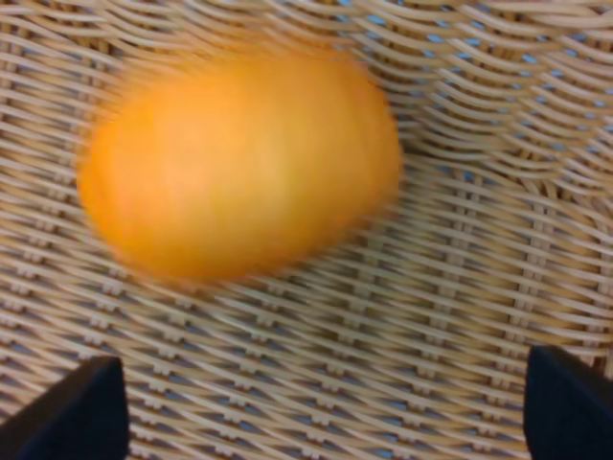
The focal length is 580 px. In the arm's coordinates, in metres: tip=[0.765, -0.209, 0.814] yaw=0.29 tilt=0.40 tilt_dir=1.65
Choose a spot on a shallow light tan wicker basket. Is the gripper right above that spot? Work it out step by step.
Shallow light tan wicker basket: pixel (384, 352)
Spot straight below the gripper: (303, 332)
Gap right in the image ≈ 0.025 m
Gap up in the image ≈ -0.006 m
Image right, in the arm's axes = (cos(yaw), sin(yaw)) = (cos(0.29), sin(0.29)) = (0.958, 0.286)
Image up, in the arm's axes = (-sin(yaw), cos(yaw)) = (-0.286, 0.958)
Move = gap right * image right + gap up * image up = 0.025 * (0.958, 0.286) + (-0.006) * (-0.286, 0.958) = (0.026, 0.001) m
New position = tip + move = (0.765, -0.209) + (0.026, 0.001) = (0.791, -0.208) m
Distance to move = sqrt(0.026^2 + 0.001^2) = 0.026 m
Lined up (within 0.02 m)? 0.026 >= 0.02, so no
